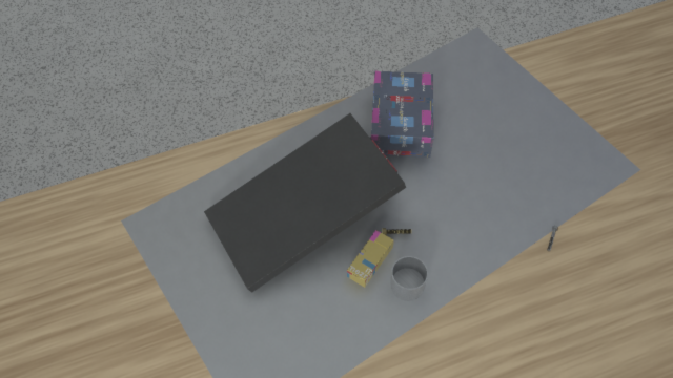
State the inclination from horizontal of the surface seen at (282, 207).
around 15°
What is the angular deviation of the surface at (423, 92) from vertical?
around 90°
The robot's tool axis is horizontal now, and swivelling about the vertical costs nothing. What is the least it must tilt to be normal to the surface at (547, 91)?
around 89°
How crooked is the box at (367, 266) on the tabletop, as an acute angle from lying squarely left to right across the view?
around 56°
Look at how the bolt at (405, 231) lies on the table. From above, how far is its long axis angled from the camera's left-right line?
around 0°
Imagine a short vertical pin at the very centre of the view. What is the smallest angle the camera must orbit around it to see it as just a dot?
around 32°
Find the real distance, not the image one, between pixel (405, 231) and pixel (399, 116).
around 14.4 centimeters
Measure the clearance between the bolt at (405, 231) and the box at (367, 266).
around 0.5 centimeters
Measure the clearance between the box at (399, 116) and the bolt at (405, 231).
around 10.4 centimeters
